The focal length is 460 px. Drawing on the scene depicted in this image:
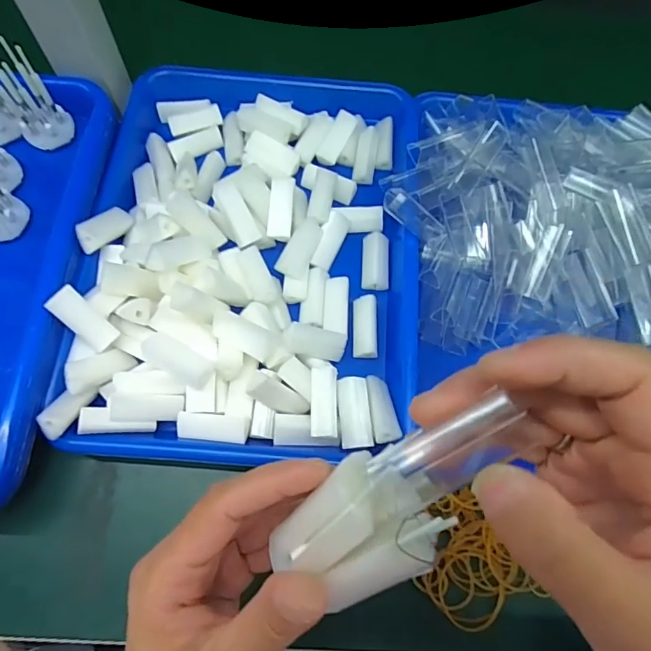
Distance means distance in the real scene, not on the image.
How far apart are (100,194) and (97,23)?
145 mm

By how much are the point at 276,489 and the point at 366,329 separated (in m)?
0.183

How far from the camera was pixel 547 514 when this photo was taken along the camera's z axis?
12.5cm

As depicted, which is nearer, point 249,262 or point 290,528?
point 290,528

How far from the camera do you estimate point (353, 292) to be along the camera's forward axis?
361mm

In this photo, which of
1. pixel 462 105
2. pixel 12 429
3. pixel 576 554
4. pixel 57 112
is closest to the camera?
pixel 576 554

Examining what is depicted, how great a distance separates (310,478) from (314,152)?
0.976 feet

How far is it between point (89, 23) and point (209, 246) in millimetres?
216

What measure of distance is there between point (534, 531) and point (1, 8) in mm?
442

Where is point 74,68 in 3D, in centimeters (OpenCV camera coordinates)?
(-20.8, -21.3, 38.2)

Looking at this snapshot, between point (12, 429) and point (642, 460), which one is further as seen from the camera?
point (12, 429)

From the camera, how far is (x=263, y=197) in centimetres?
35.1

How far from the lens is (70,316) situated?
0.991 ft

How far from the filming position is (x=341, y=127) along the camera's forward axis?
1.296 ft

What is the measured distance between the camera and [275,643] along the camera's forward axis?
0.161 metres

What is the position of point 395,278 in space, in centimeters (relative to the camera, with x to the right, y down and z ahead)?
(5.4, -3.7, 35.8)

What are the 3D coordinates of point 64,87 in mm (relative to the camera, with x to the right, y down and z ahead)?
(-204, -186, 361)

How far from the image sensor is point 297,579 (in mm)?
157

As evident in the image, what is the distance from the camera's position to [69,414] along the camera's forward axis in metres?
0.290

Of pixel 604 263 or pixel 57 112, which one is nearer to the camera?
pixel 604 263

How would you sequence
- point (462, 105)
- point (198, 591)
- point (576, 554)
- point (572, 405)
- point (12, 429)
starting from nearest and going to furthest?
point (576, 554), point (572, 405), point (198, 591), point (12, 429), point (462, 105)

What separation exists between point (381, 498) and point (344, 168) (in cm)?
30.5

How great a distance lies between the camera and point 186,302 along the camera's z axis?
0.286m
